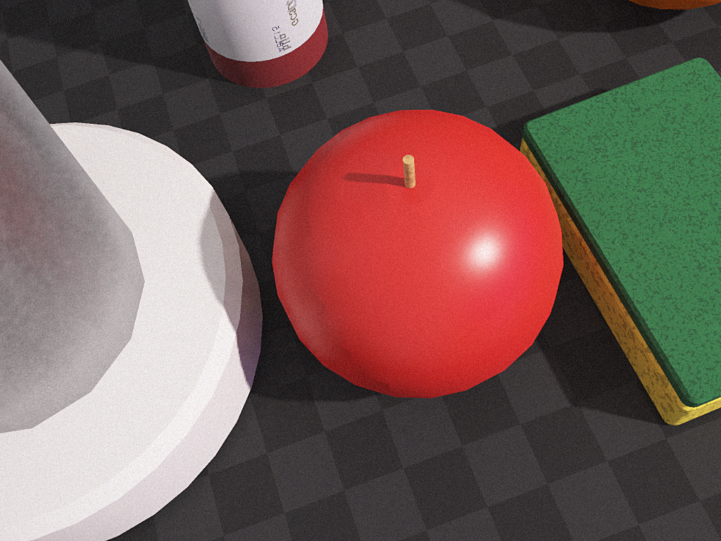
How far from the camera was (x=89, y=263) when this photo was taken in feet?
0.613

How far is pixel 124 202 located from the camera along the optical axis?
23.3cm

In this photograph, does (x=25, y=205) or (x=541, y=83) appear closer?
(x=25, y=205)

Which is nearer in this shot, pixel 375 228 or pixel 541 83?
pixel 375 228

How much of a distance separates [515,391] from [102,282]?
4.87 inches

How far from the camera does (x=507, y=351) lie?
7.51 inches

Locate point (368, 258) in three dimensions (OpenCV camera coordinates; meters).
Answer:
(0.002, -0.003, 0.178)

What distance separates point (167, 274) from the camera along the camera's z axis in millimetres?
221

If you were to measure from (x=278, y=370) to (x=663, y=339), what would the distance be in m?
0.115

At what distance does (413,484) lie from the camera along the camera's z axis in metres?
0.222

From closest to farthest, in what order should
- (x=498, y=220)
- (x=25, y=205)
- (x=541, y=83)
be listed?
(x=25, y=205) < (x=498, y=220) < (x=541, y=83)

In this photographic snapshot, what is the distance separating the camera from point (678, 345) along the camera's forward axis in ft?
0.676

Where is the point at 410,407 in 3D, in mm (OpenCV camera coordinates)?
(15, 42, 232)

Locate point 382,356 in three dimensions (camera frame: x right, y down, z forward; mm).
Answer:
(5, 21, 185)

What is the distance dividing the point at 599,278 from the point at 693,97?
0.068 metres

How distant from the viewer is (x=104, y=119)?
0.964 ft

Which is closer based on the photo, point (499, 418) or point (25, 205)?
point (25, 205)

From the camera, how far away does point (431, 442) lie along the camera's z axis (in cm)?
22.7

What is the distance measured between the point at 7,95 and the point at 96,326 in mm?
64

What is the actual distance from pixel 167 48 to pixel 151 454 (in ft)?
0.577

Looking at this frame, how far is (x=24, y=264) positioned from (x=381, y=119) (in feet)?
0.306

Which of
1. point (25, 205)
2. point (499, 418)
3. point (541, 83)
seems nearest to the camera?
point (25, 205)

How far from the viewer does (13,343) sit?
0.563 ft
